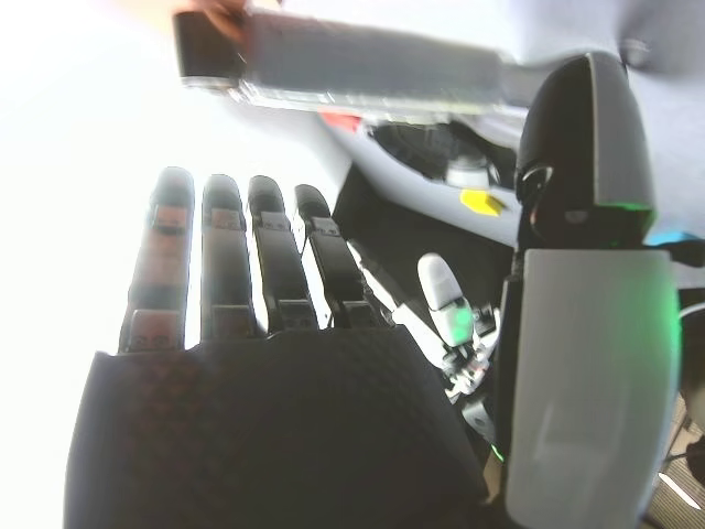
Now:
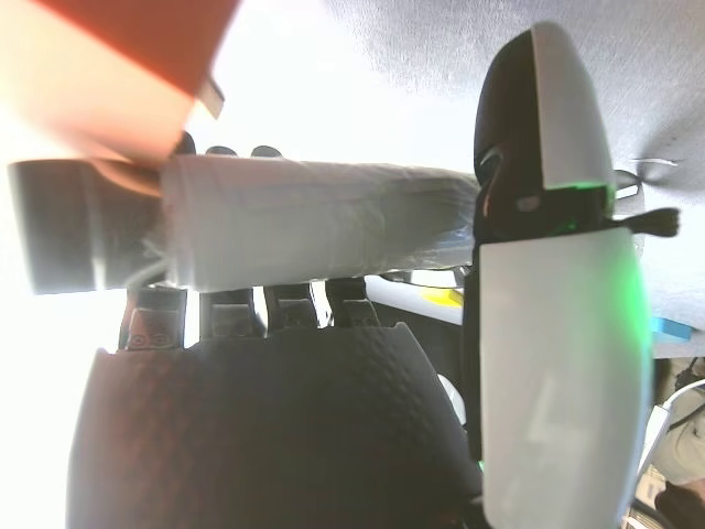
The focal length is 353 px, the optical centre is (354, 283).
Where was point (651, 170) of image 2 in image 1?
[632, 54]
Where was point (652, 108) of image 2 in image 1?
out of view
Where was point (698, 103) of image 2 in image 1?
out of view
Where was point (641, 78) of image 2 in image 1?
out of view
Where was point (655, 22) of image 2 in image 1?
out of view
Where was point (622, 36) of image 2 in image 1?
out of view
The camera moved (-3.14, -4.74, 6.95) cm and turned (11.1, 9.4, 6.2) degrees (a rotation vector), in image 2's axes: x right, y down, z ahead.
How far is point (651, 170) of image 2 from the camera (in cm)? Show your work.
Same point in image 1: (632, 54)
Lens distortion: too large to triangulate
Depth ~ 16.2 cm
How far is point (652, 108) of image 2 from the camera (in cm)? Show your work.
Same point in image 1: out of view, so can't triangulate
Depth ~ 13.1 cm
